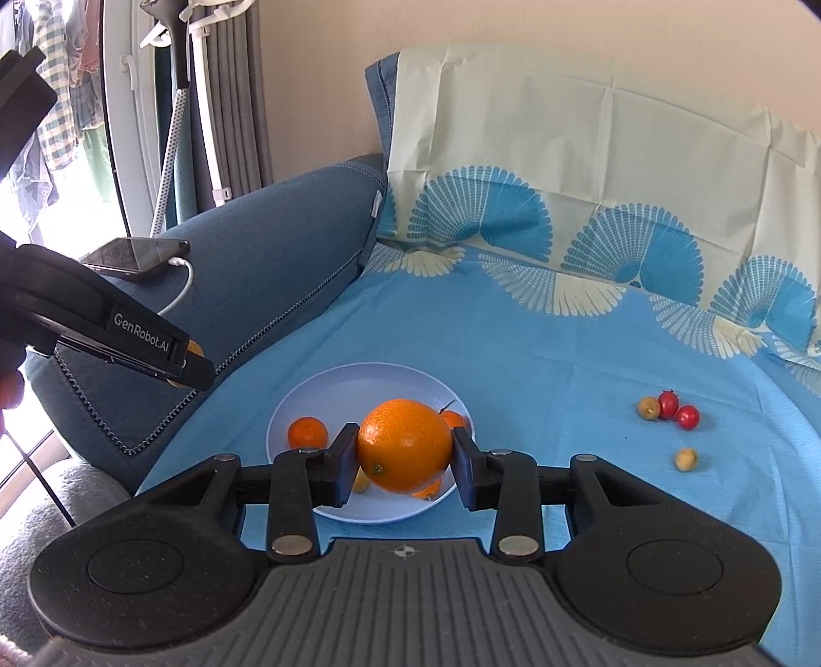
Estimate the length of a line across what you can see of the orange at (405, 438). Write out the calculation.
Physical size ≈ 3.2 cm
Edges: (395, 492), (413, 401)
Size in the image = √((413 − 395)² + (492 − 401)²) = 93 px
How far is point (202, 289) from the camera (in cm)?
37.5
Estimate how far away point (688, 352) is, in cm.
47.9
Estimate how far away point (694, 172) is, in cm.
47.2
